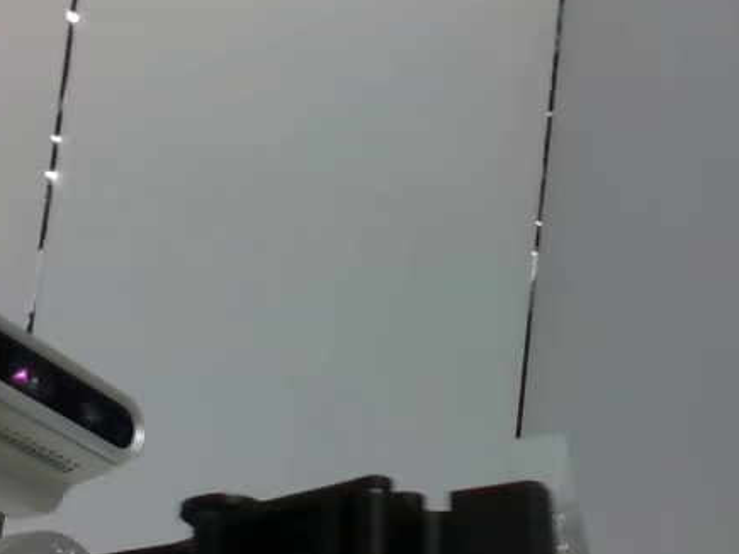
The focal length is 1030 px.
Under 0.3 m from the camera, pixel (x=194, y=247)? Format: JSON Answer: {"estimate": false}
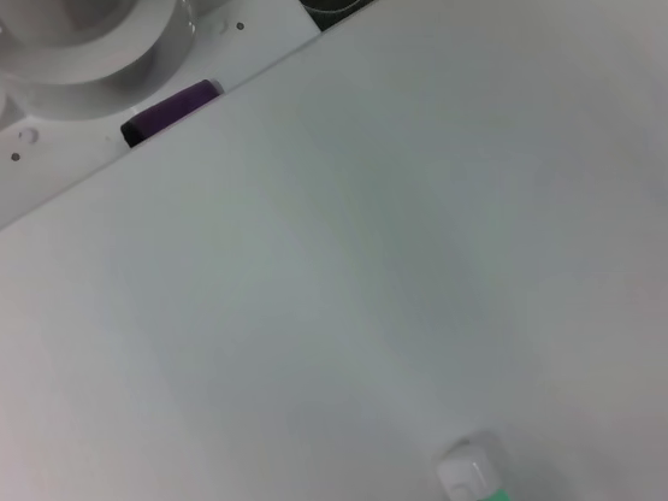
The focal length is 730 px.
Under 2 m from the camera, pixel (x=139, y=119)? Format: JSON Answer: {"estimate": true}
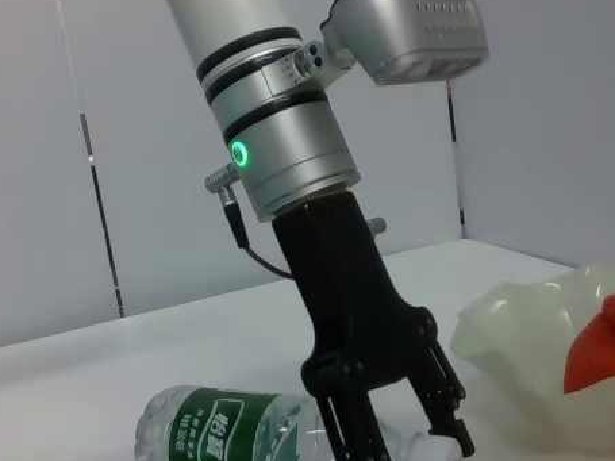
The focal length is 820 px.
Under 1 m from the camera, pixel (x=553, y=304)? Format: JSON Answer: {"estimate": true}
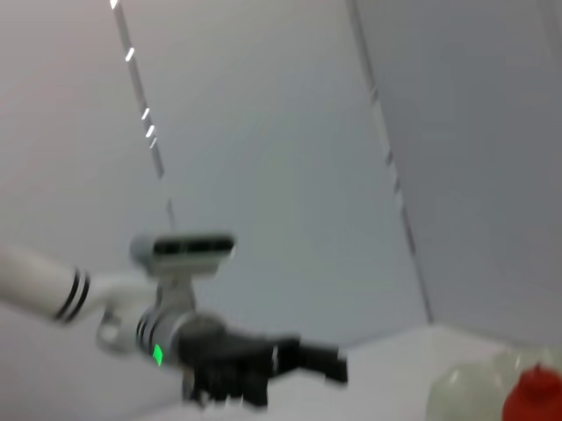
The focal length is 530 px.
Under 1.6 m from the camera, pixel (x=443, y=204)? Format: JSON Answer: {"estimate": true}
